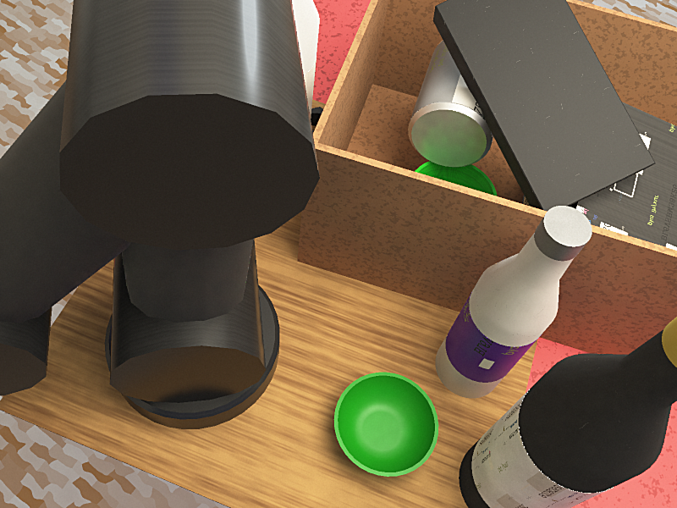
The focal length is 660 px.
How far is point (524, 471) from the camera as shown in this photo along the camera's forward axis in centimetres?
42.5

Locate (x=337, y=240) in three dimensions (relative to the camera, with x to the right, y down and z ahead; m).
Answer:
(-0.001, -0.012, 0.590)

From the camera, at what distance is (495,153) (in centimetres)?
73.3

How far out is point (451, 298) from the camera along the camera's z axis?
613 mm

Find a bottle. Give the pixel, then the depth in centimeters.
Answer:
(510,306), 45.7 centimeters

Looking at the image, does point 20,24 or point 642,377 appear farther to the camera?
point 20,24

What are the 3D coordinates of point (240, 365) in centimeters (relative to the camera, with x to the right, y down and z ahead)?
(-7.0, 7.9, 47.3)

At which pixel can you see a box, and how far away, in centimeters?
(543, 96), 53.0 centimeters

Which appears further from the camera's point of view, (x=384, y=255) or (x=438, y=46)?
(x=438, y=46)

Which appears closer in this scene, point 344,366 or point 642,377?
point 642,377

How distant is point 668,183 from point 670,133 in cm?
4.6

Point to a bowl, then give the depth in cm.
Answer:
[386,424], 56.2 cm

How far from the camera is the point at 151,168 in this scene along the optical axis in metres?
0.275

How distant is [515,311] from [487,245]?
0.286 ft

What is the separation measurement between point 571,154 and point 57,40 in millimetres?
1834

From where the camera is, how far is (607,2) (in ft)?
7.553

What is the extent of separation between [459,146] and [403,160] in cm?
13.8

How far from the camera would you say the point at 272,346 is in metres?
0.555

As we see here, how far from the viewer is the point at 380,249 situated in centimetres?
58.1

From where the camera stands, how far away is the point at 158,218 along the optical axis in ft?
1.003
